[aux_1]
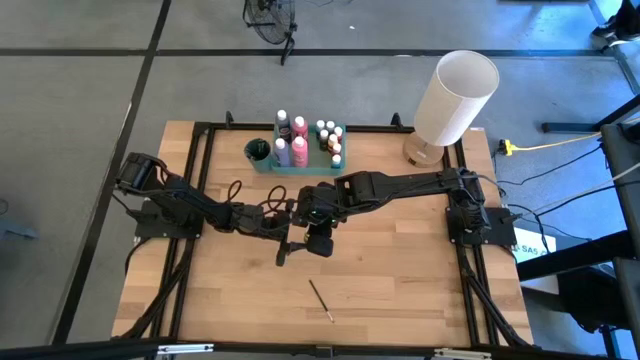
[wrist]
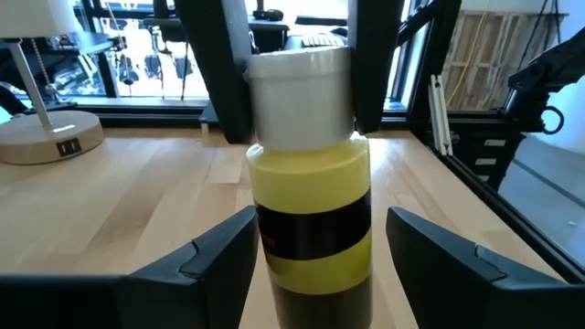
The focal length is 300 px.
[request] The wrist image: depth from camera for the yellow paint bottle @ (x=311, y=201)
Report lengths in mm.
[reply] 71
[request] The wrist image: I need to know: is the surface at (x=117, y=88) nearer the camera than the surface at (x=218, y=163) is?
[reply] no
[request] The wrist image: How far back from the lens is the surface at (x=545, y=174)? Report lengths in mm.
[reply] 2210
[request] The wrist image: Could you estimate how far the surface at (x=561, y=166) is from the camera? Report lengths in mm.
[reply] 2328
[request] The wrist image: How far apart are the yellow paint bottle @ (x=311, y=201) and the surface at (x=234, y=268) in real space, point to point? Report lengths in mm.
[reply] 27
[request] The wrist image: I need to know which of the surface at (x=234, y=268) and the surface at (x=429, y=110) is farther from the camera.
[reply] surface at (x=429, y=110)
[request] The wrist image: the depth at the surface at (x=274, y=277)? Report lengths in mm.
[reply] 88
